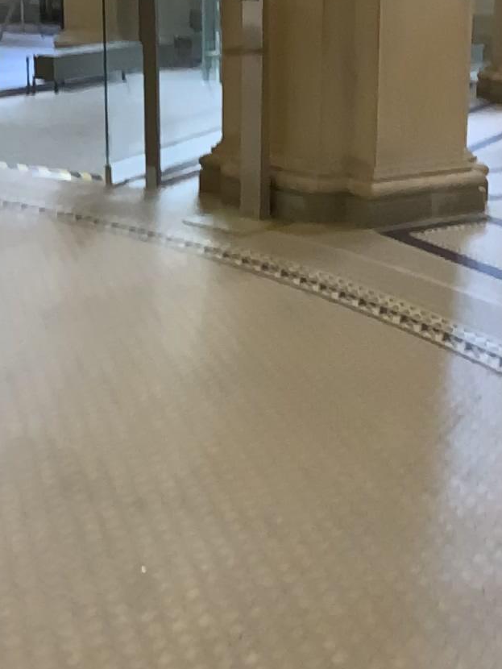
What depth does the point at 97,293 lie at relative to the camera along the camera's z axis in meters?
5.00

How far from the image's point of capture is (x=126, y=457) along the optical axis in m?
3.61

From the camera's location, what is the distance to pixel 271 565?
120 inches

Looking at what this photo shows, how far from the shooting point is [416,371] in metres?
4.25

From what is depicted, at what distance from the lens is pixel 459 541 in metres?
3.13
